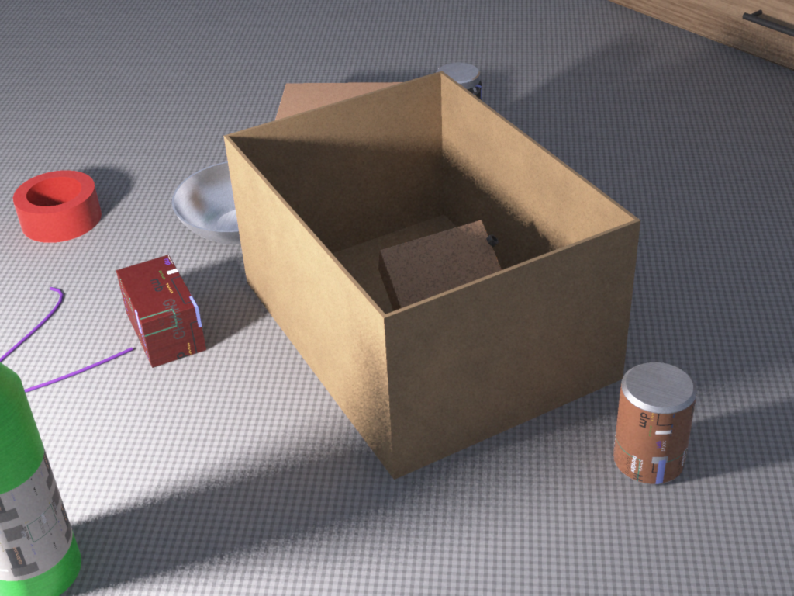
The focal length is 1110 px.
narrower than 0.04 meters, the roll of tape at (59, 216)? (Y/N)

N.

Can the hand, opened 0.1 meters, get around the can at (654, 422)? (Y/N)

Y.

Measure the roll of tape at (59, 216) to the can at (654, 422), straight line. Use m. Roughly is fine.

0.9 meters.

